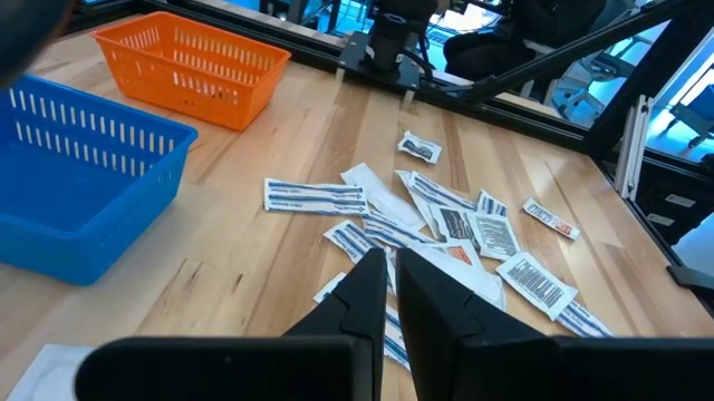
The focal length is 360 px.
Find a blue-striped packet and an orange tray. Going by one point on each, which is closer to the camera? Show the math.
Blue-striped packet: at (308, 198), depth: about 31.2 cm
Orange tray: at (167, 45), depth: about 41.6 cm
Comparison: 31.2 < 41.6
Closer to the camera: blue-striped packet
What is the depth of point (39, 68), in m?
0.354
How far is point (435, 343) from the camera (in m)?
0.069
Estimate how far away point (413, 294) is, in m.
0.084
